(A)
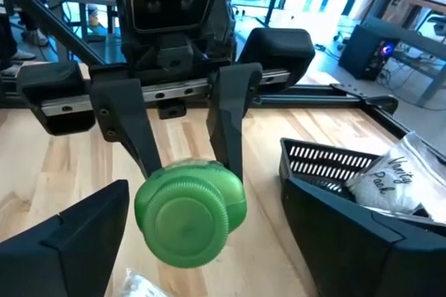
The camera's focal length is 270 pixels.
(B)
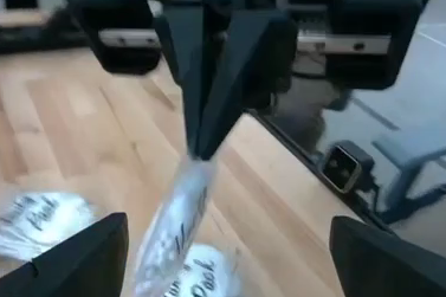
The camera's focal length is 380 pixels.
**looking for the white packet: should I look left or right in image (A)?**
right

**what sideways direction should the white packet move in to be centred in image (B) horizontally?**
right

